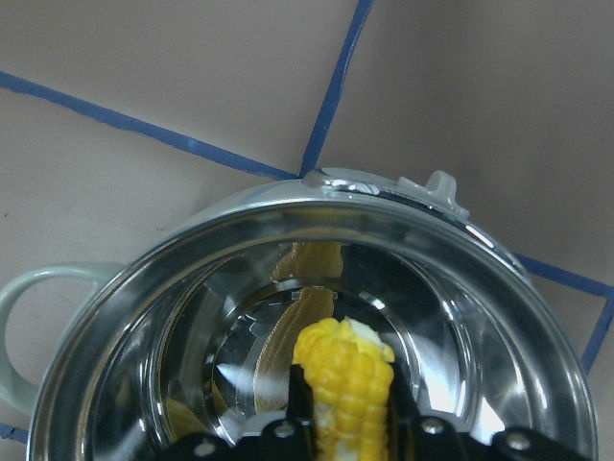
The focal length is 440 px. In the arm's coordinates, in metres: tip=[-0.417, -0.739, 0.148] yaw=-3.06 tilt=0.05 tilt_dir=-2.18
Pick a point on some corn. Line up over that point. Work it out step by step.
Corn: at (343, 359)
Going straight down, the gripper lands at: (344, 391)
Error right in the image: about 0.000 m
Error up in the image: about 0.014 m
Image right, in the arm's axes = (cos(yaw), sin(yaw)) = (cos(-3.06), sin(-3.06)) = (-0.997, -0.082)
Image up, in the arm's axes = (-sin(yaw), cos(yaw)) = (0.082, -0.997)
Move = error right * image right + error up * image up = 0.000 * (-0.997, -0.082) + 0.014 * (0.082, -0.997) = (0.001, -0.014) m
Target = tip + move = (-0.417, -0.739) + (0.001, -0.014) = (-0.416, -0.753) m
Distance to move = sqrt(0.001^2 + (-0.014)^2) = 0.014 m
Lined up to begin with (within 0.02 m)? 0.014 < 0.02, so yes
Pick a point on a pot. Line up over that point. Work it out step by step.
Pot: at (163, 357)
Going straight down, the gripper lands at: (344, 391)
Error right in the image: about -0.090 m
Error up in the image: about -0.015 m (measured in the arm's xy plane; from this camera angle, the point appears above the landing spot)
Image right, in the arm's axes = (cos(yaw), sin(yaw)) = (cos(-3.06), sin(-3.06)) = (-0.997, -0.082)
Image up, in the arm's axes = (-sin(yaw), cos(yaw)) = (0.082, -0.997)
Move = error right * image right + error up * image up = -0.090 * (-0.997, -0.082) + (-0.015) * (0.082, -0.997) = (0.088, 0.022) m
Target = tip + move = (-0.417, -0.739) + (0.088, 0.022) = (-0.329, -0.717) m
Distance to move = sqrt(0.088^2 + 0.022^2) = 0.091 m
Lined up to begin with (within 0.02 m)? 0.091 >= 0.02, so no
